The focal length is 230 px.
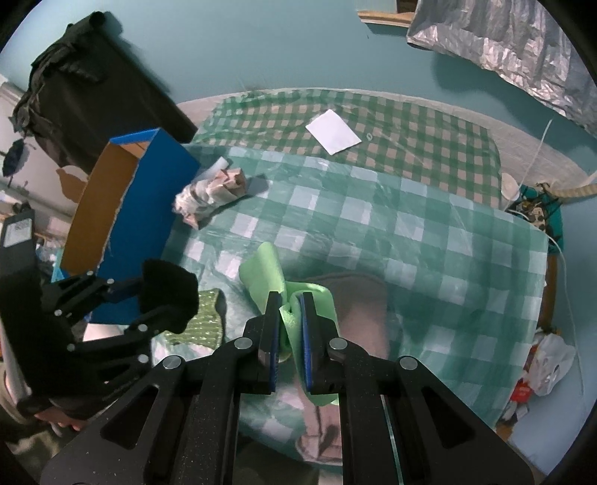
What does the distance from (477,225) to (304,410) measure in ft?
0.994

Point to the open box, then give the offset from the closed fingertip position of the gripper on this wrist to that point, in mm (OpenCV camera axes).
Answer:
(111, 201), offset (-353, -116, 224)

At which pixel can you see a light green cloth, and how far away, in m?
(272, 276), 0.132 m

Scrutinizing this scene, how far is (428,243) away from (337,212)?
0.118m

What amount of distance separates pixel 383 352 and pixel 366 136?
0.631 metres

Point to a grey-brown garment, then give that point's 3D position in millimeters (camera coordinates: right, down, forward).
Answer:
[362,309], at (78, 73, 231)

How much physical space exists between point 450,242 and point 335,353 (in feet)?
0.765

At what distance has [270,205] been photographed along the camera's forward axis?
0.306 metres

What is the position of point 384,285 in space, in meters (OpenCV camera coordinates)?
(0.104, 0.048, 0.232)

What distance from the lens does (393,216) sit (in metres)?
0.254

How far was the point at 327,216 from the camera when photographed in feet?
0.916

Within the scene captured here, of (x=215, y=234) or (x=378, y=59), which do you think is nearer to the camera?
(x=215, y=234)

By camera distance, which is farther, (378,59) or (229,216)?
(378,59)

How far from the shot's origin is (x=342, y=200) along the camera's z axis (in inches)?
10.99

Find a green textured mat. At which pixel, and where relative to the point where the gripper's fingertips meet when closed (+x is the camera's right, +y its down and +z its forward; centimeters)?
(203,317), offset (-11.5, 6.5, 15.3)

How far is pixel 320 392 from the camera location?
66 millimetres

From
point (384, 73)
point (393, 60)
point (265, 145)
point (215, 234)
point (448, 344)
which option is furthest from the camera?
point (265, 145)

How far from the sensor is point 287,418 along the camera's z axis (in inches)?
8.64

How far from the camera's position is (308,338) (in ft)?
0.277

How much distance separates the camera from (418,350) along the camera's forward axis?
0.672ft

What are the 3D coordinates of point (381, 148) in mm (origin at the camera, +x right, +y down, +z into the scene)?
(279, -280, 612)

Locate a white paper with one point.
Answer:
(333, 131)
